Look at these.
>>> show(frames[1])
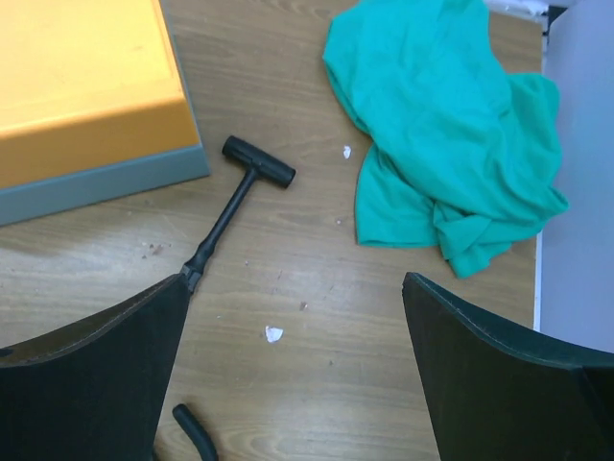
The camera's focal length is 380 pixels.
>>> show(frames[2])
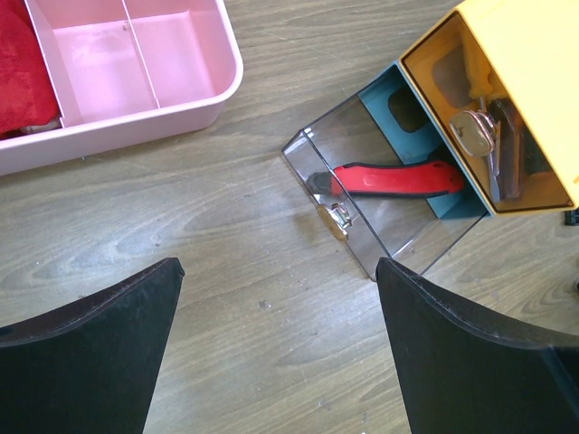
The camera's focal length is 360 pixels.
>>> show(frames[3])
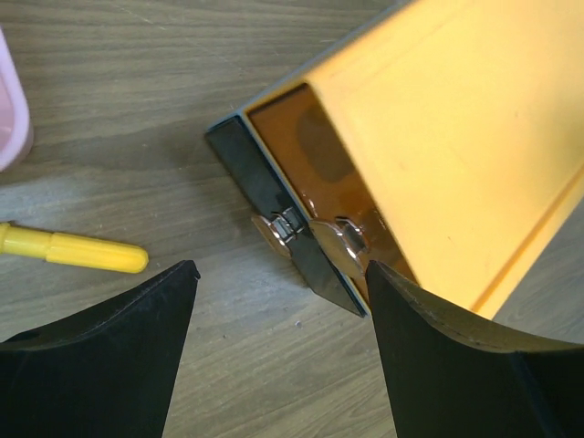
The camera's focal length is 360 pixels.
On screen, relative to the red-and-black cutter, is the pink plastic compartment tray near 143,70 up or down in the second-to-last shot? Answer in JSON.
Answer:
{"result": "up"}
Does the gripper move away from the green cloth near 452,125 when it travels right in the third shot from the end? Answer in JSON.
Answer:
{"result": false}
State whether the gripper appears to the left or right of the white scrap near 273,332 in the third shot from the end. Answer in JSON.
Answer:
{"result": "right"}
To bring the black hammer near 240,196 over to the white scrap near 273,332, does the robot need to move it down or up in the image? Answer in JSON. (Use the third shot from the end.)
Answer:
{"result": "down"}
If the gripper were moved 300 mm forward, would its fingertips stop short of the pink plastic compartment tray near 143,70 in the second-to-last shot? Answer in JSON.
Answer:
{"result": false}
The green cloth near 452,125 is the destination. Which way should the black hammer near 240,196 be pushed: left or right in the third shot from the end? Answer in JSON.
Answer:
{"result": "right"}
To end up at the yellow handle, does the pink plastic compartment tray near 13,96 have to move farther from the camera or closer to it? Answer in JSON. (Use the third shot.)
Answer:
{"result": "farther"}
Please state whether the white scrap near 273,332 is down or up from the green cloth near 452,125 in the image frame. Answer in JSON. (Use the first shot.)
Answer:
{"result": "down"}
